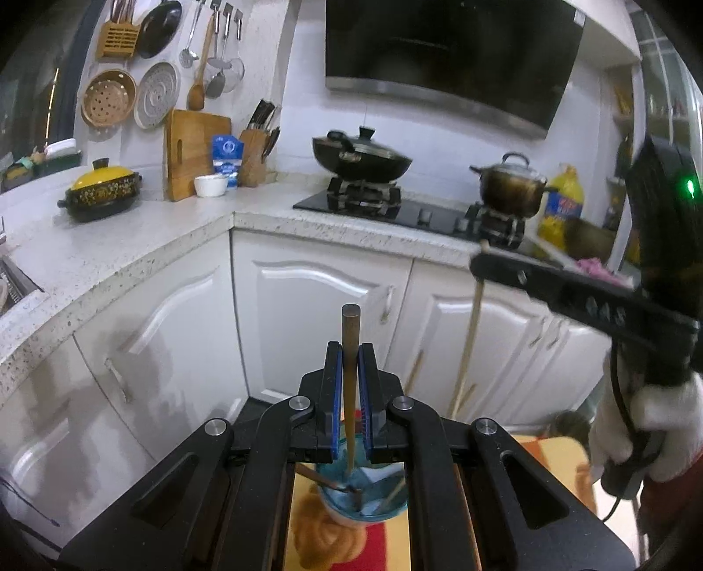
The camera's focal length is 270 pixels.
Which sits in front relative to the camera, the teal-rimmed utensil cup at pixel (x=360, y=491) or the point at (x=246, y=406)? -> The teal-rimmed utensil cup at pixel (x=360, y=491)
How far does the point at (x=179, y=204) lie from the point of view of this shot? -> 0.619 meters
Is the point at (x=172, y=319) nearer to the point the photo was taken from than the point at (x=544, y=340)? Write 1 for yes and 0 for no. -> 1
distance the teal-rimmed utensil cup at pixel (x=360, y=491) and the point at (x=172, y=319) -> 0.457 meters
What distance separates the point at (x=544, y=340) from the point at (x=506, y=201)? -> 0.430 meters
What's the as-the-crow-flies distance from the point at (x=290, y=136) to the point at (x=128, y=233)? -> 0.841 meters
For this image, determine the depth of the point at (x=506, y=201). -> 0.694 meters
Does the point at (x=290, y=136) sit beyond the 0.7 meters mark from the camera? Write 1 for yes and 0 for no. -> 1
